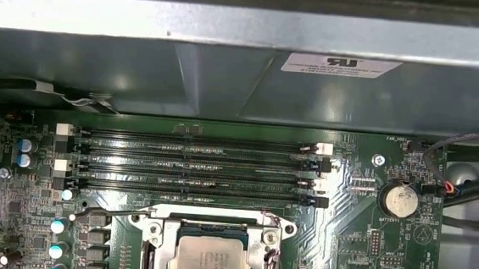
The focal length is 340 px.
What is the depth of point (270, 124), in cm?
19.6
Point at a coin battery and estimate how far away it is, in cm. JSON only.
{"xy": [396, 201], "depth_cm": 20.2}
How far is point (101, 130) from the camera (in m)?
0.203
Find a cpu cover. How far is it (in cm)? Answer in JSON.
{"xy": [158, 260], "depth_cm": 20.0}
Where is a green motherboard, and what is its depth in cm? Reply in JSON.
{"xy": [377, 252], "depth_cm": 20.8}
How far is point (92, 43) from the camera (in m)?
0.103
